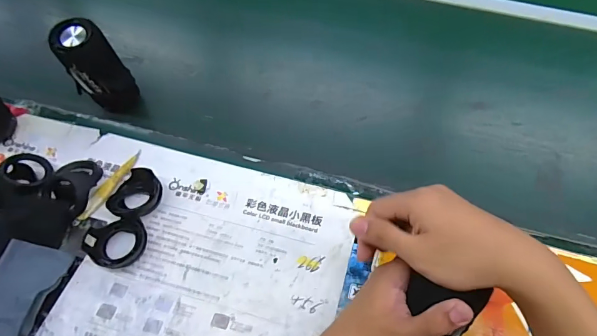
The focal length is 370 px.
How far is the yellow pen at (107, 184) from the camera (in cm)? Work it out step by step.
Opposite edges: (138, 152), (75, 225)
Actual size across the line of sight ≈ 13.3 cm
Size in the image = √((138 - 75)² + (225 - 152)²) = 96 px
Distance from the camera = focal length × actual size / size in the image = 370 × 13.3 / 96 = 51.3 cm
